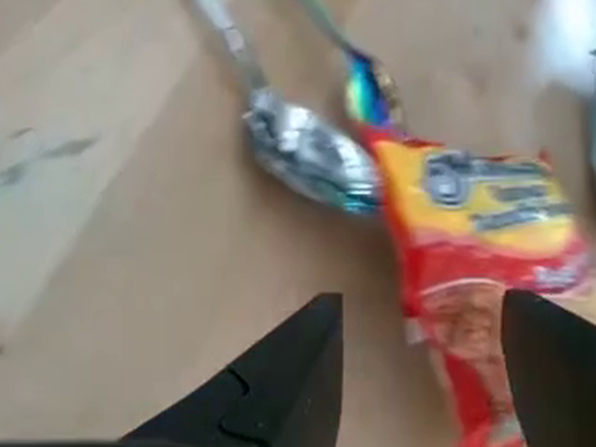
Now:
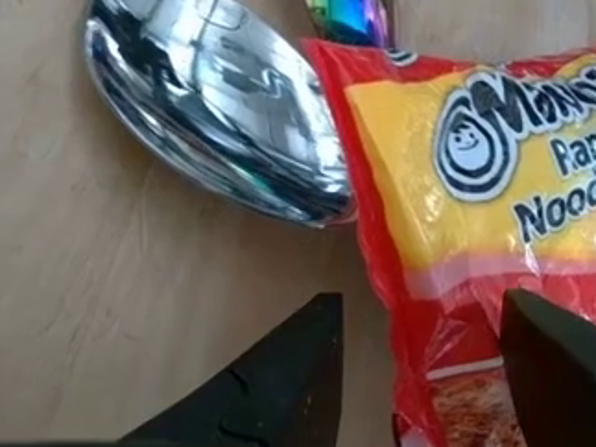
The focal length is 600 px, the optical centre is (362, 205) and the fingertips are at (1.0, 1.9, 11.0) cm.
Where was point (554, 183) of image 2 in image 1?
[494, 206]
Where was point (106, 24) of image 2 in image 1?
[256, 118]
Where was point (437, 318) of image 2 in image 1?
[426, 258]
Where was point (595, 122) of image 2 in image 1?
[521, 181]
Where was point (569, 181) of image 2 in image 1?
[503, 207]
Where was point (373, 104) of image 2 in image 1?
[389, 152]
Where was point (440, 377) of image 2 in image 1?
[429, 286]
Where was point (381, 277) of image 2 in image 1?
[396, 231]
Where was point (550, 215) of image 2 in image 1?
[492, 222]
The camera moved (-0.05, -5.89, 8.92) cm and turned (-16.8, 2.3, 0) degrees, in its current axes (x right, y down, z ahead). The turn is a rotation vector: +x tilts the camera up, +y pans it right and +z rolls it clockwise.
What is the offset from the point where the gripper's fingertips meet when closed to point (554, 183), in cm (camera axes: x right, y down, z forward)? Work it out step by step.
Match in image 1: (494, 206)
Lens distortion: small
Without the rotation = (494, 206) rotated by (16.8, -2.3, 0) degrees = (474, 26)
Disparity in y = 26 - 183 = -157 px
Pixels from centre = 26 - 205 = -179 px
Depth = (focal length × move down - pixels from centre × move ahead) / disparity = (600 × (-5.89) - (-179) × 8.92) / (-157) = (-3534 - (-1596.68)) / (-157) = -1937.32 / (-157) = 12.3 cm
Right of the camera = (x - centre x) × depth / focal length = (554 - 362) × 12.3 / 600 = 3.9 cm
Down from the camera = (y - centre y) × depth / focal length = (183 - 205) × 12.3 / 600 = -0.5 cm
From the fingertips = (right, down, depth) - fingertips = (3.9, -0.5, 12.3) - (1.0, 1.9, 11.0) = (2.9, -2.4, 1.3) cm
Between the fingers? no
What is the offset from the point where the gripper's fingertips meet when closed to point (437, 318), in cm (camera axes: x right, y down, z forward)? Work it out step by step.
Match in image 1: (426, 258)
Lens distortion: small
Without the rotation = (426, 258) rotated by (16.8, -2.3, 0) degrees = (402, 80)
Disparity in y = 80 - 318 = -238 px
Pixels from centre = 80 - 205 = -125 px
Depth = (focal length × move down - pixels from centre × move ahead) / disparity = (600 × (-5.89) - (-125) × 8.92) / (-238) = (-3534 - (-1115)) / (-238) = -2419 / (-238) = 10.2 cm
Right of the camera = (x - centre x) × depth / focal length = (437 - 362) × 10.2 / 600 = 1.3 cm
Down from the camera = (y - centre y) × depth / focal length = (318 - 205) × 10.2 / 600 = 1.9 cm
From the fingertips = (right, down, depth) - fingertips = (1.3, 1.9, 10.2) - (1.0, 1.9, 11.0) = (0.3, 0.0, -0.8) cm
Between the fingers? yes
